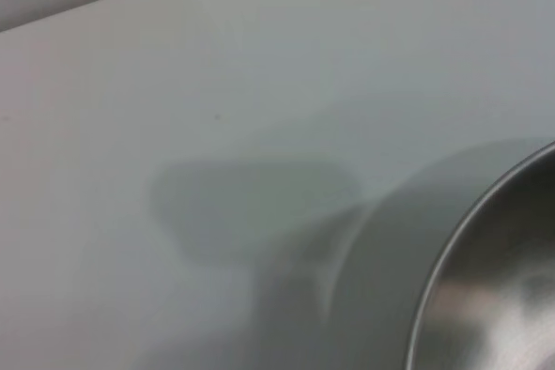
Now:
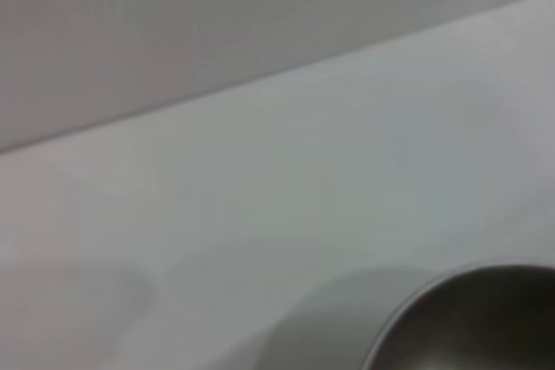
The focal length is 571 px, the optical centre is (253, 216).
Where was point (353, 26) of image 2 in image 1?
out of view
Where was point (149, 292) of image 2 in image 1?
[391, 80]
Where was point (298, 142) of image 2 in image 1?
out of view
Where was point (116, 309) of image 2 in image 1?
[359, 94]
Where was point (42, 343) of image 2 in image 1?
[292, 119]
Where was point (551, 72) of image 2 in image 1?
out of view
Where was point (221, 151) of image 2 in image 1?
out of view
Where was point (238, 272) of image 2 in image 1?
[486, 63]
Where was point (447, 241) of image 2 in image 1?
out of view
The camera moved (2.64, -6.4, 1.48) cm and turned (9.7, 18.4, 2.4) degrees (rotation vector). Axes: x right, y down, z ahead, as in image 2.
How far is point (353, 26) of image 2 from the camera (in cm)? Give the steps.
Same point in image 1: out of view, so can't triangulate
Depth ~ 41.5 cm
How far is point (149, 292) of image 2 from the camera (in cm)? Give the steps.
Same point in image 1: (391, 80)
Lens distortion: small
Corrected for the turn = (391, 80) rotated by (-9.7, -18.4, -2.4) degrees = (200, 180)
Disparity in y = 180 - 292 = -112 px
Pixels from centre = 180 - 216 = -36 px
Depth = (focal length * move down - pixels from centre * move ahead) / disparity = (571 * (-6.4) - (-36) * 1.48) / (-112) = (-3654.4 - (-53.28)) / (-112) = -3601.12 / (-112) = 32.2 cm
